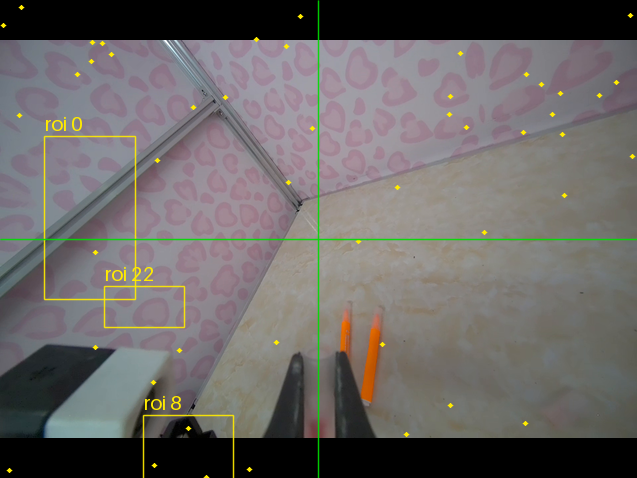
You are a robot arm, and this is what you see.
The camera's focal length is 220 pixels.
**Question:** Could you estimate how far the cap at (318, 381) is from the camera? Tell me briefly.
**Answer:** The cap at (318, 381) sits 7.8 cm from the camera.

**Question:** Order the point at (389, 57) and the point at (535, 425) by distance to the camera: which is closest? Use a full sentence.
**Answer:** Weighing the point at (389, 57) against the point at (535, 425) for camera distance, the nearer is the point at (535, 425).

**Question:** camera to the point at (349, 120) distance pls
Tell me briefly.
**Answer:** The depth of the point at (349, 120) is 57.5 cm.

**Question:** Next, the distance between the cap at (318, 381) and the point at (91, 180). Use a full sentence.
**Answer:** In the real scene, the cap at (318, 381) and the point at (91, 180) are separated by 63.4 cm, point to point.

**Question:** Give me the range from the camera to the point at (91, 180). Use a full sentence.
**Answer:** From where the picture was taken, the point at (91, 180) is about 46.7 cm away.

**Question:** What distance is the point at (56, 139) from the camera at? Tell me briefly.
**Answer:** The point at (56, 139) sits 43.4 cm from the camera.

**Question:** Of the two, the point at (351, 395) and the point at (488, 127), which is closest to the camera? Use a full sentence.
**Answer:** Weighing the point at (351, 395) against the point at (488, 127) for camera distance, the nearer is the point at (351, 395).

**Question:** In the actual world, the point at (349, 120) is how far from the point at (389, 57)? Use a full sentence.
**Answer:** The direct distance between the point at (349, 120) and the point at (389, 57) works out to 15.1 cm.

